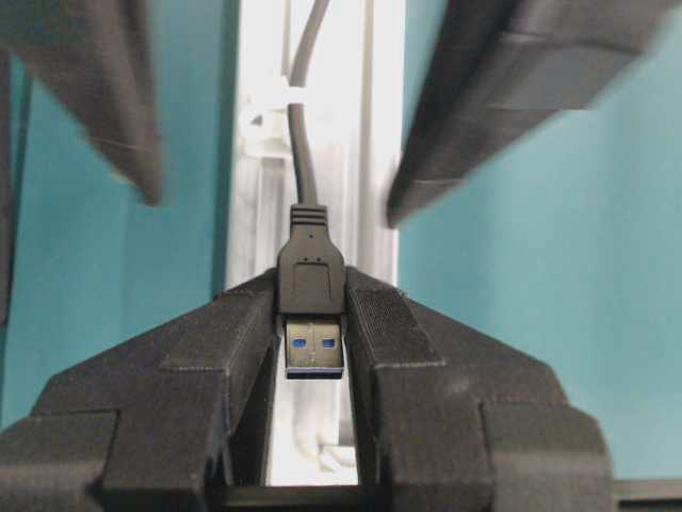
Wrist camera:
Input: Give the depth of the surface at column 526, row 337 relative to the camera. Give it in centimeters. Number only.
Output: 26.1
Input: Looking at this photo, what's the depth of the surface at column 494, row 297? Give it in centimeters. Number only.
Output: 26.2
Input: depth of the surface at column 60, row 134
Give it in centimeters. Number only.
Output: 26.6
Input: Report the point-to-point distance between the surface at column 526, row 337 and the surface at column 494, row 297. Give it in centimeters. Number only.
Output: 2.0
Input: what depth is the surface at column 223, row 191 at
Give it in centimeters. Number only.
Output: 26.4
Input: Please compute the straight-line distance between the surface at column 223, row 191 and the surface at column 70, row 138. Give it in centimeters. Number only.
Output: 6.4
